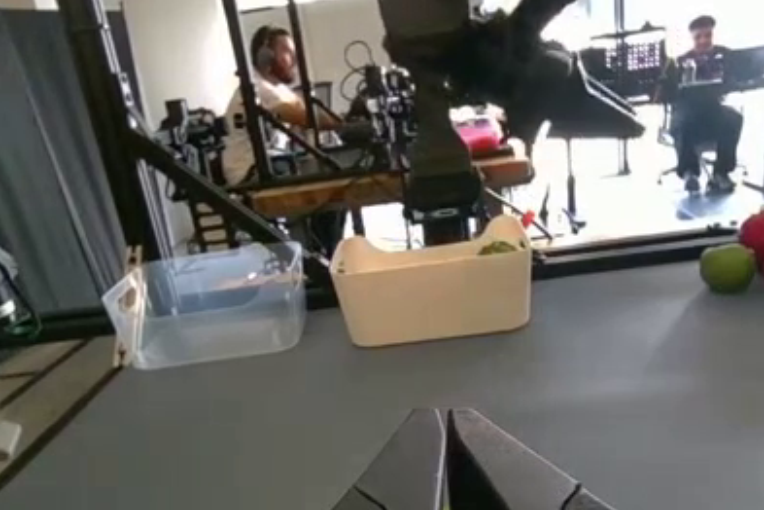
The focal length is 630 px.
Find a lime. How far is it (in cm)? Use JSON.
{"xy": [729, 261], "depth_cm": 59.7}
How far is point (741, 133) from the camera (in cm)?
314.8
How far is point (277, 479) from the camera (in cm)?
44.3
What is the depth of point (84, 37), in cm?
73.0
